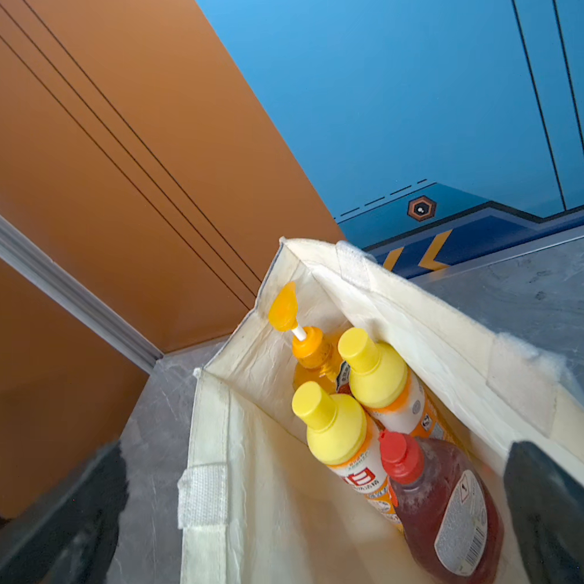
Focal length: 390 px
<question>By how much, and which way, is the dark red bottle off to the side of the gripper?</question>
<answer>Right by 0.10 meters.</answer>
<question>Gripper-to-bag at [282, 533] alignment offset, please.</question>
<answer>Left by 0.03 meters, then down by 0.26 meters.</answer>
<question>Figure out if the end effector must move up or down in its own image frame to point at the dark red bottle.</question>
<answer>Down.</answer>
<question>Given the gripper's current pointing direction, how far ahead of the fingertips is the bag?</question>
<answer>0.13 meters.</answer>
<question>How far must you still advance to be level with the dark red bottle?</question>
<answer>0.12 meters.</answer>
